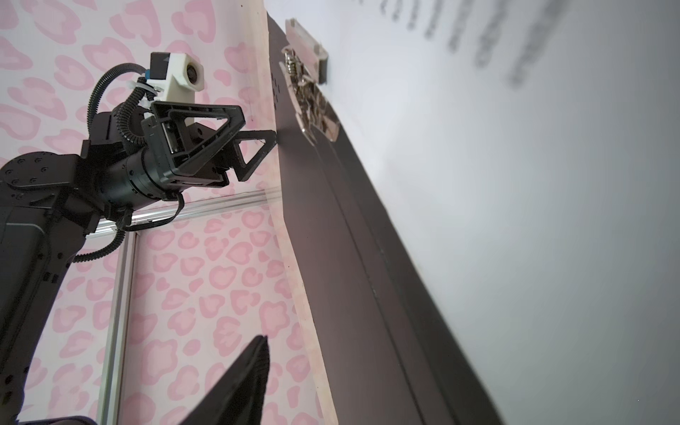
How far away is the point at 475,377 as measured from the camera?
6.8cm

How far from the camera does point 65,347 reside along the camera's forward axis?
1.759 ft

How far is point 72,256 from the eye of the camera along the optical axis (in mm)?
254

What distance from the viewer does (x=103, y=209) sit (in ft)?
0.91

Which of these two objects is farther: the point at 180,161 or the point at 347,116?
the point at 180,161

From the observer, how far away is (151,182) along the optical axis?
25.9 cm

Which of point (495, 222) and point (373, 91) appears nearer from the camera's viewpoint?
point (495, 222)

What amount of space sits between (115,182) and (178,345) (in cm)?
46.4

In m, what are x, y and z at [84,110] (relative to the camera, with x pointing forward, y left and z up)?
(0.492, 0.523, 0.198)

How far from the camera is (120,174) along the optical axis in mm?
266

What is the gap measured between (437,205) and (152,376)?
725 millimetres

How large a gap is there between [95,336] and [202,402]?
75.6 cm

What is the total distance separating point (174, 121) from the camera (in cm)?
22.2

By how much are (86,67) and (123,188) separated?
37.0cm

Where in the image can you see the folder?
[331,258]

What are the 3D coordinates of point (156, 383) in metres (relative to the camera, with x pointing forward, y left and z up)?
(0.522, 0.396, -0.351)

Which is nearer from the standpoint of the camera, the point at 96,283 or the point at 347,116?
the point at 347,116

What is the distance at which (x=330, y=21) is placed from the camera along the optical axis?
0.10 metres
